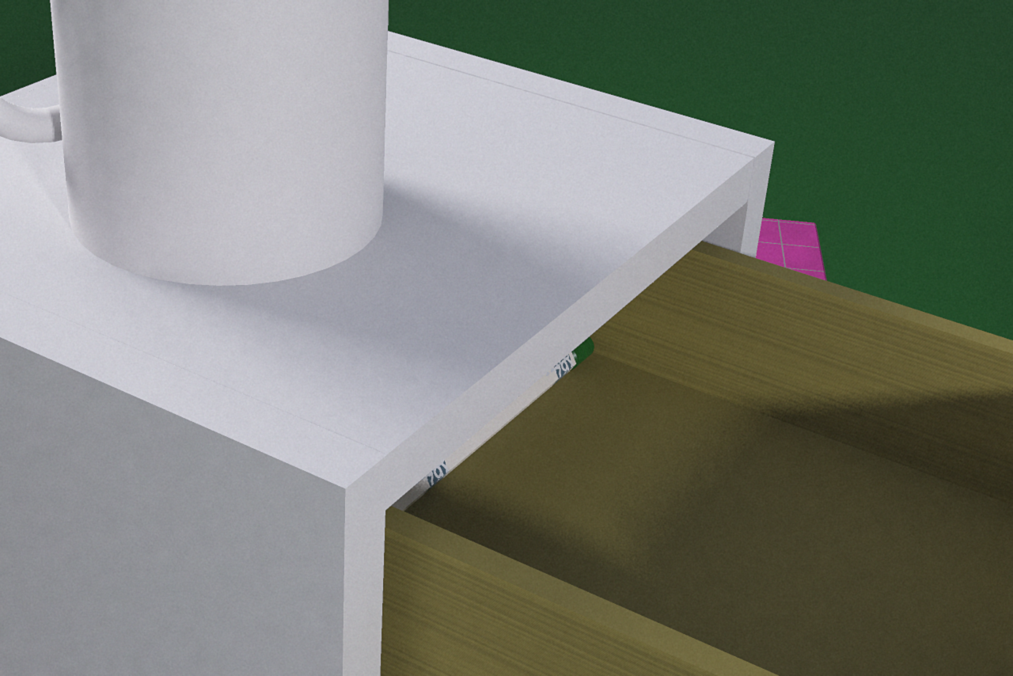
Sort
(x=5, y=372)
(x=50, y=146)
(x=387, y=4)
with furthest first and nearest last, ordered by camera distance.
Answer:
(x=50, y=146) → (x=387, y=4) → (x=5, y=372)

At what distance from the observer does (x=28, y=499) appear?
1.370ft

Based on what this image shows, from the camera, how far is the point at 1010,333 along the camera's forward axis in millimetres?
2907

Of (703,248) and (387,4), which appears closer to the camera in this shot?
(387,4)

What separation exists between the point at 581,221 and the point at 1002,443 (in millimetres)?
150

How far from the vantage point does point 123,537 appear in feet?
1.318

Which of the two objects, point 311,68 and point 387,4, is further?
point 387,4

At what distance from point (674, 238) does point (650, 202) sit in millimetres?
15

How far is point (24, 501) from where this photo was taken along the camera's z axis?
41.9 centimetres

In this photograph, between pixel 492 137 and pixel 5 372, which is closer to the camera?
pixel 5 372

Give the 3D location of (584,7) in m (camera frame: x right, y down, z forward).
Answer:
(0.212, -0.897, 4.299)

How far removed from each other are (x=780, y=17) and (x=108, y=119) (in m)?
4.098

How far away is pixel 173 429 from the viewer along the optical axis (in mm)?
373

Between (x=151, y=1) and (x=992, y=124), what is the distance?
3.630 metres

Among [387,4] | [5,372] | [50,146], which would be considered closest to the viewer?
[5,372]

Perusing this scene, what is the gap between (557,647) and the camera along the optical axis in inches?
14.69

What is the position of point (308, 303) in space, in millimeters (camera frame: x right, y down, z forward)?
(-52, -9, 419)

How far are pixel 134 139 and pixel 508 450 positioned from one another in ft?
0.543

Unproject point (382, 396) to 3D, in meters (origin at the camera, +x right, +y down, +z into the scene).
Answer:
(-0.030, 0.014, 0.383)

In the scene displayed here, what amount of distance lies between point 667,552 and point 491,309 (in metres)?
0.100

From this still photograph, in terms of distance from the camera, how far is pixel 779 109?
12.346 feet

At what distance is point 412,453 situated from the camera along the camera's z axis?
0.374 meters

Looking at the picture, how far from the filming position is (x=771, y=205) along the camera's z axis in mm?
3309
